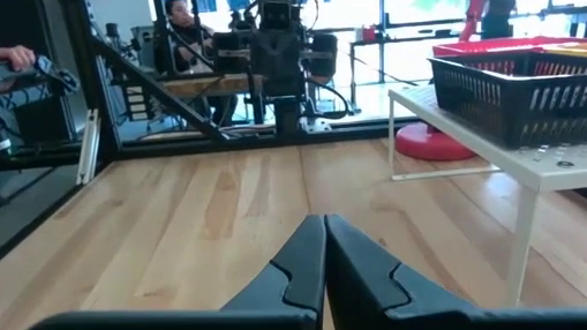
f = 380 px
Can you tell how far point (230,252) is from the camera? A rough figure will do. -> ~42 centimetres.
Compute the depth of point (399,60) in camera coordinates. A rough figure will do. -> ~351 centimetres.
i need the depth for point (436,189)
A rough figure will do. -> ~52 centimetres.
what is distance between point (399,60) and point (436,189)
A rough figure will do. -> ~324 centimetres.
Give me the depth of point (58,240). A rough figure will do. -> ~47 centimetres.
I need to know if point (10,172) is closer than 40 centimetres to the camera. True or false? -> False.
